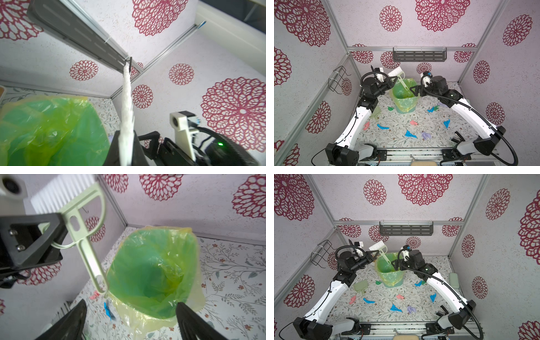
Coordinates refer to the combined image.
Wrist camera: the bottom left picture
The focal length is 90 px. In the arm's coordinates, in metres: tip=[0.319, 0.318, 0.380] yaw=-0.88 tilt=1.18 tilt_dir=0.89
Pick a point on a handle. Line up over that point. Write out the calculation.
Handle: at (92, 263)
Where the gripper would land: (155, 318)
Offset right in the image ≈ -0.050 m
Offset up in the image ≈ 0.054 m
Image right, in the arm's axes = (cos(yaw), sin(yaw)) = (cos(-0.88), sin(-0.88)) = (0.637, -0.771)
Image up, in the arm's axes = (-sin(yaw), cos(yaw)) = (0.771, 0.637)
Move = offset right × image right + offset up × image up = -0.050 × (0.637, -0.771) + 0.054 × (0.771, 0.637) = (0.010, 0.073) m
Target = tip + move = (0.319, 0.318) + (0.010, 0.073) = (0.329, 0.391) m
Length of the move = √(0.010² + 0.073²) = 0.074 m
Lined up before moving (within 0.02 m)? 0.074 ≥ 0.02, so no
